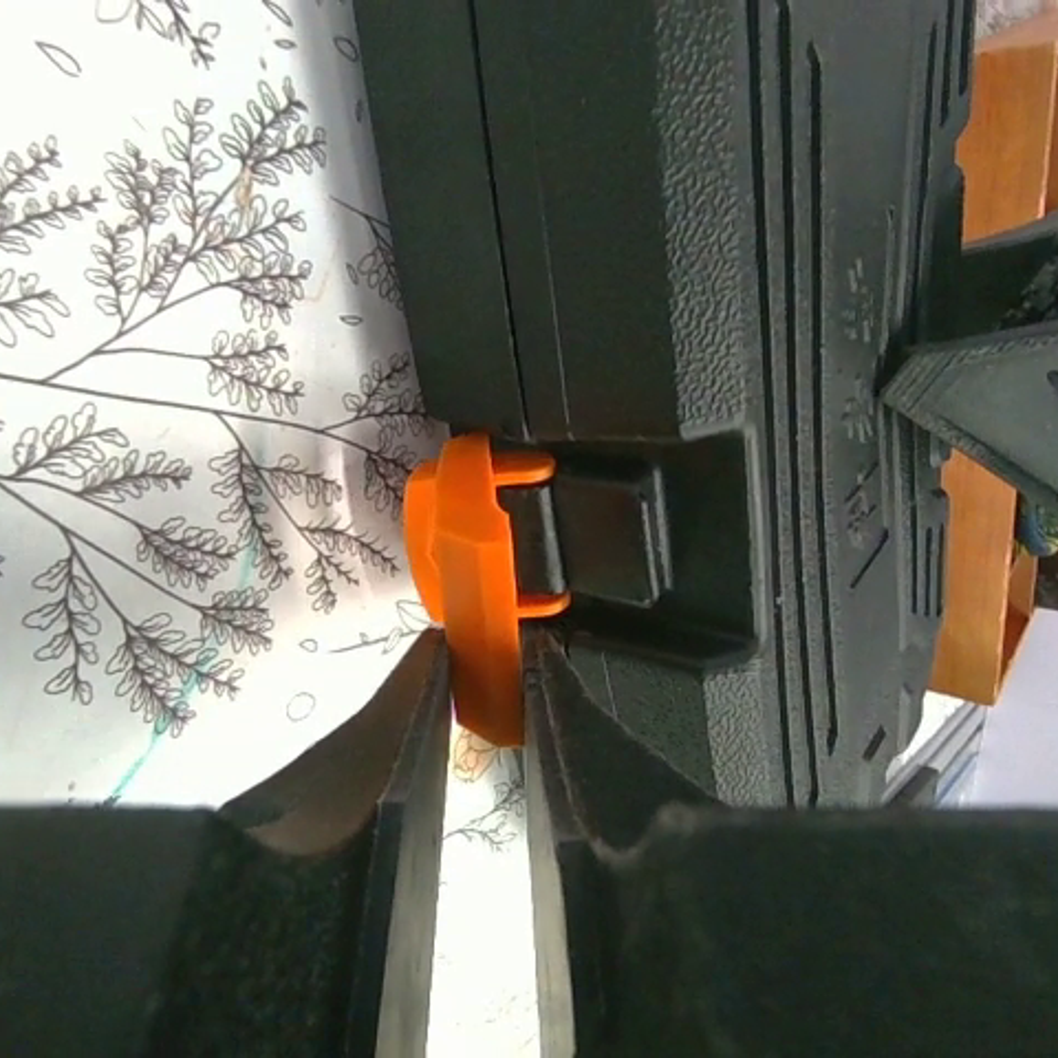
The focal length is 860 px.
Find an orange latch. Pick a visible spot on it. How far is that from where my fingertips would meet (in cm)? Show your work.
Where the fingertips would meet: pixel (483, 647), depth: about 14.9 cm
Orange latch: pixel (452, 519), depth: about 12.8 cm
Forward = object depth - fingertip depth = 12.8 - 14.9 = -2.1 cm
Right of the fingertips: about -0.4 cm
Down from the fingertips: about -2.2 cm
Straight-line distance = sqrt(forward^2 + right^2 + down^2) = sqrt((-2.1)^2 + (-0.4)^2 + (-2.2)^2) = 3.1 cm
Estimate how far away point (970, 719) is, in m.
0.718
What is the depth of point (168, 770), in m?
0.140
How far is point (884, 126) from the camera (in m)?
0.164
